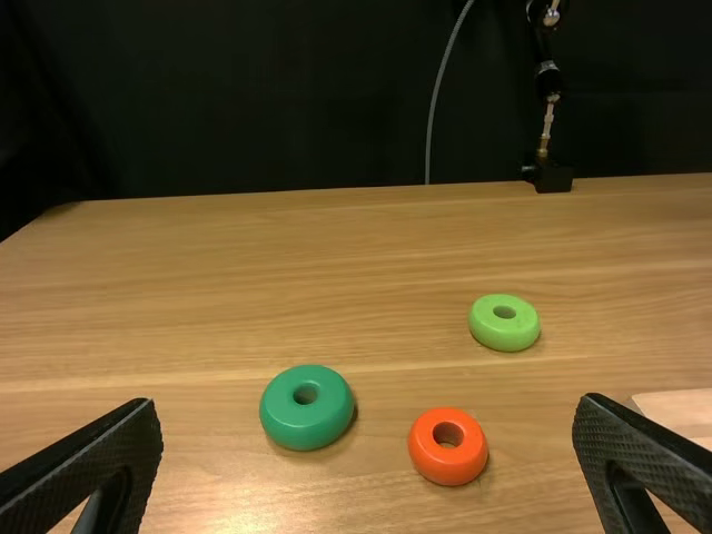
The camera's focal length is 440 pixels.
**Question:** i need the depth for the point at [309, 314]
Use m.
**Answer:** 0.368 meters.

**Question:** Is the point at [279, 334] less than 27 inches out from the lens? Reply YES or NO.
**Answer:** YES.

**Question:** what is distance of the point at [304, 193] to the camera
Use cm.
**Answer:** 60.5 centimeters.

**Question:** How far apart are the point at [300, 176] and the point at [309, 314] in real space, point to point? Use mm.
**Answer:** 397 millimeters.

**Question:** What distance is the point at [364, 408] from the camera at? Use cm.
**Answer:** 28.0 centimeters.

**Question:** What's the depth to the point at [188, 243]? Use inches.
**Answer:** 19.2 inches.

